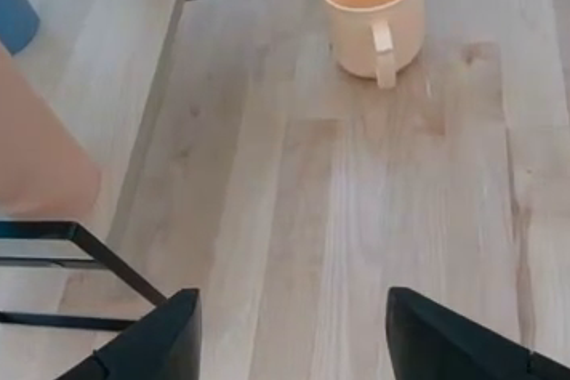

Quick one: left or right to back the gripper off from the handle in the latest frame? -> left
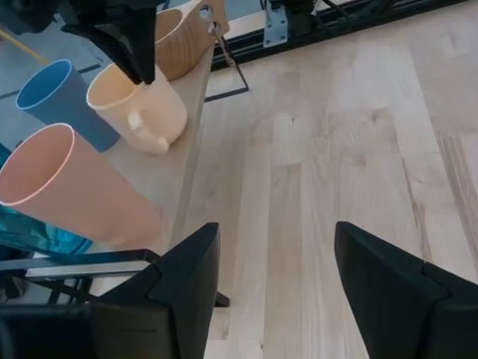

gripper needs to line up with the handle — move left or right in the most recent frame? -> left
